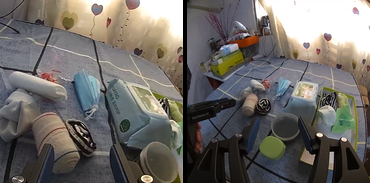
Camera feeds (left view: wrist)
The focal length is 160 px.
Question: For this image, determine the depth of the black-and-white striped roll at pixel (80, 137). Roughly is fine. Use a full sentence.
Answer: In this image, the depth of the black-and-white striped roll at pixel (80, 137) is roughly 22cm.

Question: Along the camera's optical axis, how much farther is the surface at (133, 113) than the grey sock at pixel (17, 116)? Roughly is fine. Use a full sentence.
Answer: Relative to the camera, the surface at (133, 113) is deeper than the grey sock at pixel (17, 116) by 8cm.

Question: From the camera's point of view, is the surface at (25, 116) more than 9cm away? (yes/no)
Answer: yes

